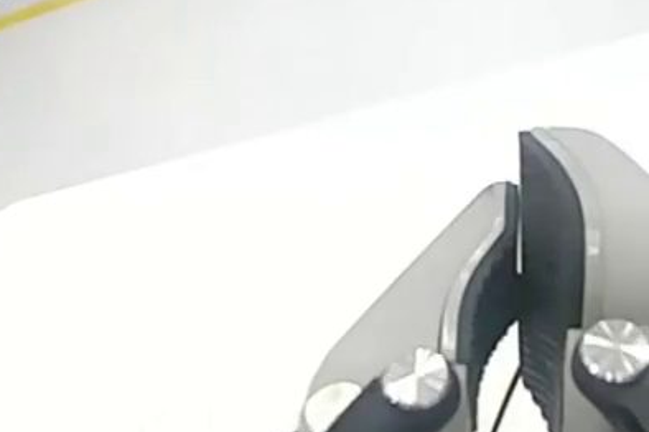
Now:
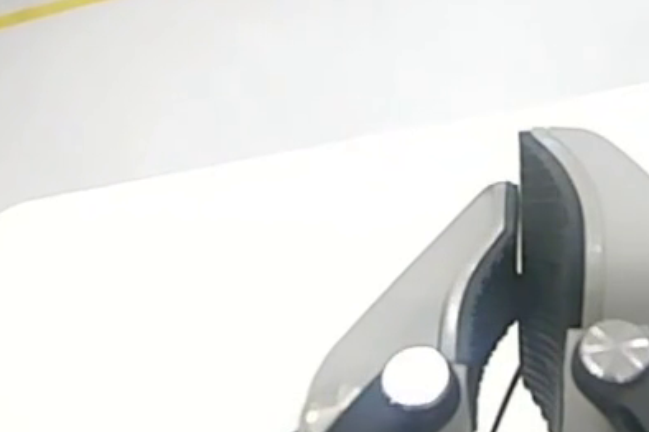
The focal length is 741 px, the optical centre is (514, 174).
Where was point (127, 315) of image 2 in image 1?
[113, 305]
